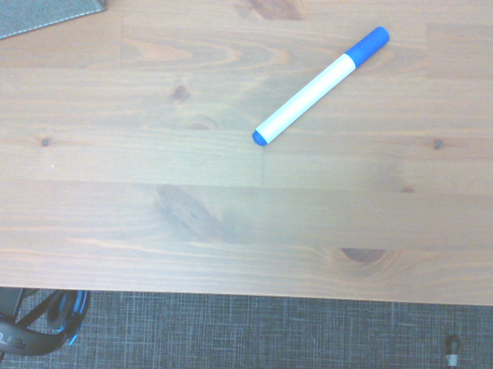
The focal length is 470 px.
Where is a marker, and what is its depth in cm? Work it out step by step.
Pixel: (357, 55)
Edge pixels: (255, 141), (385, 31)
Span in the image = √((385 - 255)² + (141 - 31)²) = 170 px
True span ≈ 13.1 cm
Distance = focal length · true span / span in the image = 470 · 13.1 / 170 = 36.2 cm
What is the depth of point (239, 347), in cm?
104.0
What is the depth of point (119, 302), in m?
1.049
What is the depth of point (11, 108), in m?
0.380
